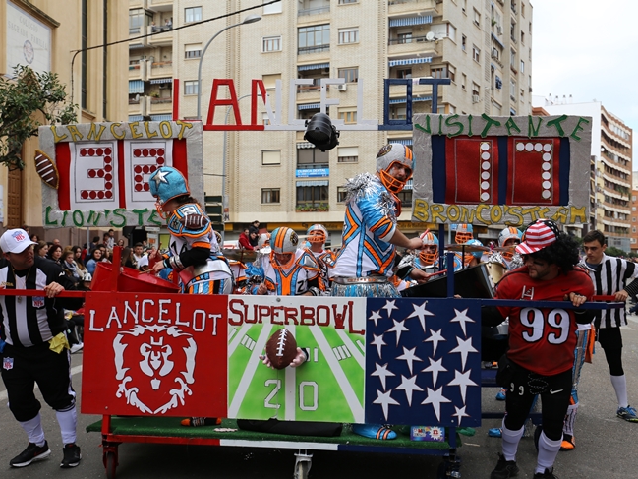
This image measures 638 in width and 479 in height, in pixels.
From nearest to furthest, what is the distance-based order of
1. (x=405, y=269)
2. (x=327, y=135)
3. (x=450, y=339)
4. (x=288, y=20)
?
1. (x=450, y=339)
2. (x=327, y=135)
3. (x=405, y=269)
4. (x=288, y=20)

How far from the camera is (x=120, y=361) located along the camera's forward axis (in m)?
4.93

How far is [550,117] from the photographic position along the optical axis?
17.0 ft

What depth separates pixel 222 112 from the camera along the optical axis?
4679 centimetres

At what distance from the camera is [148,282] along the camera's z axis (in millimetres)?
5351

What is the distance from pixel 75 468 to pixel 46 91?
38.9ft

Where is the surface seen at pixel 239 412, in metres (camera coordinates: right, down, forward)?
(-0.55, 1.19, 4.79)

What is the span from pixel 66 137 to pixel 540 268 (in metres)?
4.11

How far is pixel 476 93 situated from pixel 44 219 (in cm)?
4924

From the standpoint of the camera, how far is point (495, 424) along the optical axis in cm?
704

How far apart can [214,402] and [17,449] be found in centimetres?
226

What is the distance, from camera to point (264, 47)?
46.4m

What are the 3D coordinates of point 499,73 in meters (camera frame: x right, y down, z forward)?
(15.20, -13.96, 58.59)

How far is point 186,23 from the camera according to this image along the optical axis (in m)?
47.8

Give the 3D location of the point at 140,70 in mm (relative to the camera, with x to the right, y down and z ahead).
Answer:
(-12755, -12053, 49611)

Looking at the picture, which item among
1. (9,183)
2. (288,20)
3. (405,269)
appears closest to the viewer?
(405,269)

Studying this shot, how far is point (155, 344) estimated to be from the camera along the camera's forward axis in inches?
192

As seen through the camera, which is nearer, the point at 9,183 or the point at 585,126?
the point at 585,126

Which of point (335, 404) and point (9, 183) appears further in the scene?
point (9, 183)

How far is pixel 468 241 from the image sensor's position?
9883 millimetres

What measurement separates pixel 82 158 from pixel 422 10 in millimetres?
41359

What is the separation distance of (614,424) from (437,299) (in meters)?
3.68

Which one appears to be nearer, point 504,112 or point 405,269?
point 405,269
